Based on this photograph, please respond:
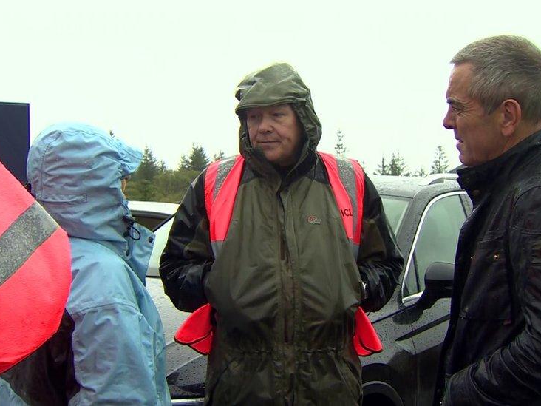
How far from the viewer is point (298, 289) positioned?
233 centimetres

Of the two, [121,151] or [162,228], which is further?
[162,228]

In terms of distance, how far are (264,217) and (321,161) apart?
399 mm

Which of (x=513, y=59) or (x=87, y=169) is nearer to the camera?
(x=513, y=59)

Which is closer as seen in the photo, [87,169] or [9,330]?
[9,330]

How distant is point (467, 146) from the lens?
1957 millimetres

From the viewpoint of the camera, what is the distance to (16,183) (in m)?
1.28

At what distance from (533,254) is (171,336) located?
6.10 feet

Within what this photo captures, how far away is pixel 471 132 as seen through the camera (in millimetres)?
1914

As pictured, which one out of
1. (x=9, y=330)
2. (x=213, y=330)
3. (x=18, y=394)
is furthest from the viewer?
(x=213, y=330)

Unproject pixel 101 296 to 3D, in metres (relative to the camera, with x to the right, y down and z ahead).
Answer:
(-0.54, 0.30, 1.96)

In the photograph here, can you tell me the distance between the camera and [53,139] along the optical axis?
7.17 feet

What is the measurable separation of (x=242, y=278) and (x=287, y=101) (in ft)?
2.49

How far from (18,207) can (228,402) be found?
1.37 m

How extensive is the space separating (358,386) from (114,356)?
1015mm

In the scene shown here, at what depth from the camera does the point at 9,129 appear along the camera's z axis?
364 centimetres

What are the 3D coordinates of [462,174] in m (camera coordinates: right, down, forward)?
(0.62, -0.09, 1.98)

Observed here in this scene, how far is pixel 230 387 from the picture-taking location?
2337mm

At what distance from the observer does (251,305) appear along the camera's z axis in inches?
90.8

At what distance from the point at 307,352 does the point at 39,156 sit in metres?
1.21

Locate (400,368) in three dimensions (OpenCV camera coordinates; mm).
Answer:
(676, 862, 3190)

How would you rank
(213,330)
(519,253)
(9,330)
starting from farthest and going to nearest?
1. (213,330)
2. (519,253)
3. (9,330)

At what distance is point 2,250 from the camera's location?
3.90 feet
